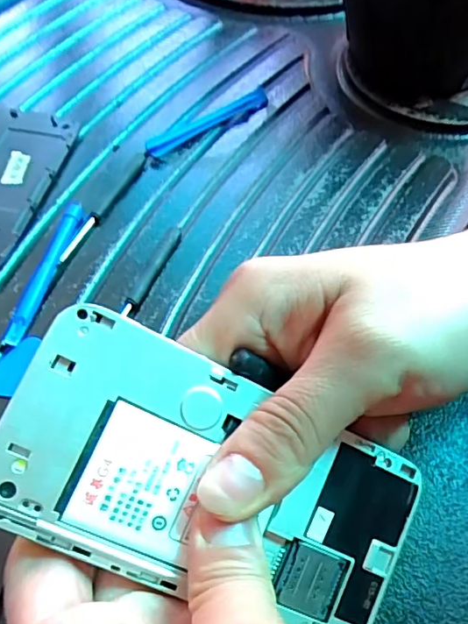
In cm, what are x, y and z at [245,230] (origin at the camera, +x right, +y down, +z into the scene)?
(0.6, -4.0, 28.4)

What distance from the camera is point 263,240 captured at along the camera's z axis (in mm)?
281

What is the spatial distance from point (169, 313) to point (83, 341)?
11.2cm

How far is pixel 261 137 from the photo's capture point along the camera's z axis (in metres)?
0.33

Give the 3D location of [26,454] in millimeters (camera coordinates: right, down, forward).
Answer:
(-52, 36, 135)

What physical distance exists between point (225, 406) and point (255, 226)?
0.501ft

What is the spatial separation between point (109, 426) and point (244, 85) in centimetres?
27.9

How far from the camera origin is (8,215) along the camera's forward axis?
0.958ft

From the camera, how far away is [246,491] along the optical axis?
0.14 m

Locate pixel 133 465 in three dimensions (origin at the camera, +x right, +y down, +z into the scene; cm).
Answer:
(-2.6, 4.1, 14.0)

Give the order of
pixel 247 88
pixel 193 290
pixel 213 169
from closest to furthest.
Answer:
pixel 193 290, pixel 213 169, pixel 247 88

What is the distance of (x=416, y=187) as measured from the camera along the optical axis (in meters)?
0.30

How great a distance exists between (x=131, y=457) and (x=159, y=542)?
0.079ft

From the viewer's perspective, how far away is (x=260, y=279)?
157mm

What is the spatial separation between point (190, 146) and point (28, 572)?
9.96 inches

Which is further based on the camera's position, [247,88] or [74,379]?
[247,88]

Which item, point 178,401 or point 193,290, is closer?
point 178,401

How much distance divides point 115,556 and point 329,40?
376 millimetres

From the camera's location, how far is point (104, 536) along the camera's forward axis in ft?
0.45

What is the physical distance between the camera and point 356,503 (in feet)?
0.51

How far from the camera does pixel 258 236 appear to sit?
28.2 centimetres

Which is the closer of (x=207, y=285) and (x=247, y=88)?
(x=207, y=285)

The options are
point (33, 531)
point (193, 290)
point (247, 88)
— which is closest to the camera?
point (33, 531)
